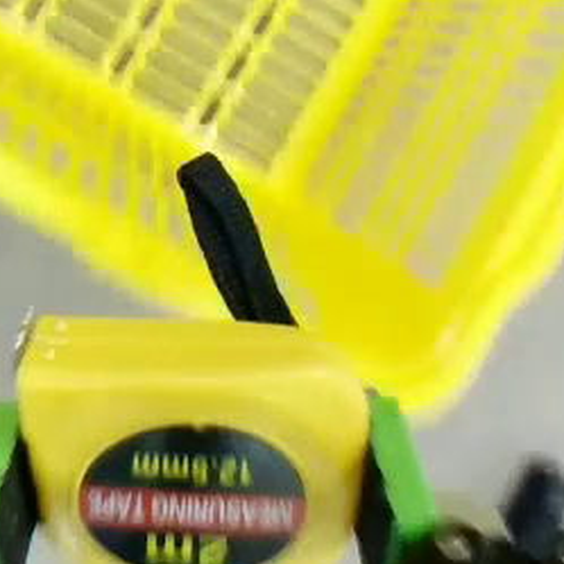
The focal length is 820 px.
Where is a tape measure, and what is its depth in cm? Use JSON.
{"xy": [198, 449], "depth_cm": 11.9}
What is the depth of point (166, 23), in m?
0.42
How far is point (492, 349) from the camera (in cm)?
48.5
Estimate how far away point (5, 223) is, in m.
0.44
